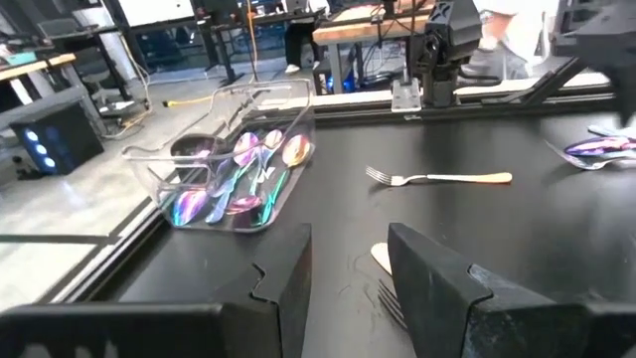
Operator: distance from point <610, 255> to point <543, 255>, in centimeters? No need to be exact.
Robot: It's about 5 centimeters.
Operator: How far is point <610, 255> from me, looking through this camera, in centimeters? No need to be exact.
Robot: The camera is 27 centimeters from point <610, 255>.
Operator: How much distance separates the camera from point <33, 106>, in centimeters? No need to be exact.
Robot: That's 253 centimeters.
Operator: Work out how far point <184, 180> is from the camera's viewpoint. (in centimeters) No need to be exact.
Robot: Close to 35 centimeters.
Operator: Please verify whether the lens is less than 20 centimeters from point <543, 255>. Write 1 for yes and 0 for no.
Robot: 0
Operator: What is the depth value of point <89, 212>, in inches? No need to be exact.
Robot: 81 inches.
